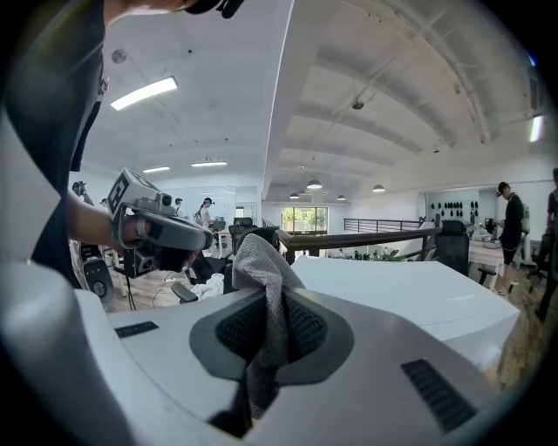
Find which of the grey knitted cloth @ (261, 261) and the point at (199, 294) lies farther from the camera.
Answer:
I think the point at (199, 294).
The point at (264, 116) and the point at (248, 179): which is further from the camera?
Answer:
The point at (248, 179) sits farther back.
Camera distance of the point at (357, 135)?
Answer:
3.20 meters, roughly.
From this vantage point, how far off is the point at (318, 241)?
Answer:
Looks like 0.79 meters.
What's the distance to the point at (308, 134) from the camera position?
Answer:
Close to 3.52 meters.
